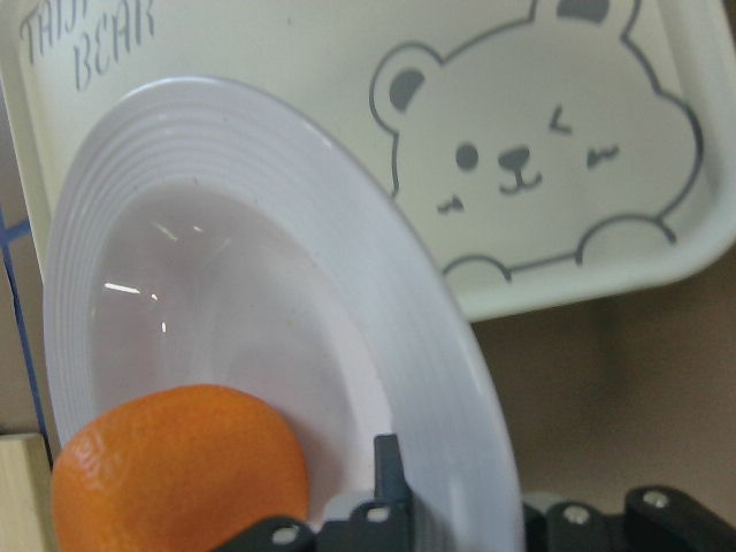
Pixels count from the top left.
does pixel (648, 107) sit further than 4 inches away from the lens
Yes
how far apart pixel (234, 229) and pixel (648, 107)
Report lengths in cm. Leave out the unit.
13.8
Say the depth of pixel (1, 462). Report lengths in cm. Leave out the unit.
41.1
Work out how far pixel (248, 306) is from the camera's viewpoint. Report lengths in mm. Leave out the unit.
177
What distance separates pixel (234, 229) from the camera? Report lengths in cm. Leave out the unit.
16.0
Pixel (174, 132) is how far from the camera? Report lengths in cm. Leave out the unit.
14.9
